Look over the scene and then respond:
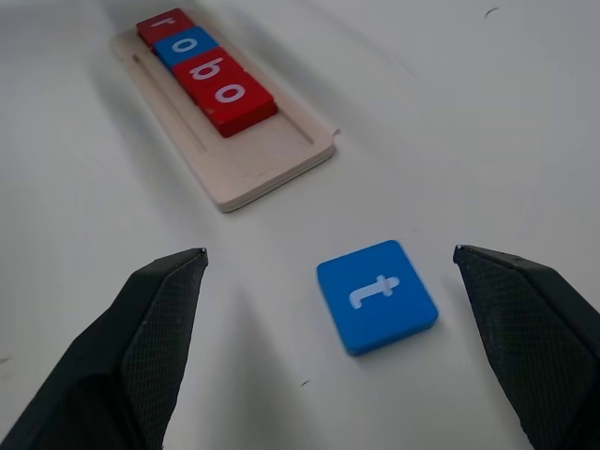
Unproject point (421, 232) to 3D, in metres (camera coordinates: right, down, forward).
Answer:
(0.047, 0.002, 0.136)

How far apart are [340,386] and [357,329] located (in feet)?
0.059

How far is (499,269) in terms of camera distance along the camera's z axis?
8.1cm

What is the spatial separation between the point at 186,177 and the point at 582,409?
0.155m

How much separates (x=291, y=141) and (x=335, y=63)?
0.064 meters

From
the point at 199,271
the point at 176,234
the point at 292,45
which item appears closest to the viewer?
the point at 199,271

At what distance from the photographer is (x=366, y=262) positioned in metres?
0.124

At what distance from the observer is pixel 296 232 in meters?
0.144

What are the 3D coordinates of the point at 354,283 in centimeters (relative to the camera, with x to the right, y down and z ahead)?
(2.0, 1.9, 12.1)

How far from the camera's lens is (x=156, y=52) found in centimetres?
22.0

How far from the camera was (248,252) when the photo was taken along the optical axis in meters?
0.142

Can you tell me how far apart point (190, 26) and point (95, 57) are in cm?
6.8

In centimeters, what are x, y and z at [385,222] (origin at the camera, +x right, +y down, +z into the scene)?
(3.5, -0.1, 14.1)

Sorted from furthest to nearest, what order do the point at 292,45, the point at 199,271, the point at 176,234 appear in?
the point at 292,45 > the point at 176,234 > the point at 199,271

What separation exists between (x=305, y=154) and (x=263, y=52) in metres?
0.092

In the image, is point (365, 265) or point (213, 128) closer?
point (365, 265)

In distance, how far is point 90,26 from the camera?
0.262 meters

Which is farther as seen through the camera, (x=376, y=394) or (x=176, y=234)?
(x=176, y=234)

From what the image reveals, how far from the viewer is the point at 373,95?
184 mm

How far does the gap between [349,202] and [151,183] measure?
90 millimetres

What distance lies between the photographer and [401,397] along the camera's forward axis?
0.107 metres

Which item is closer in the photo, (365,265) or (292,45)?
(365,265)

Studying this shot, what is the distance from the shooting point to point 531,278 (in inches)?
2.81
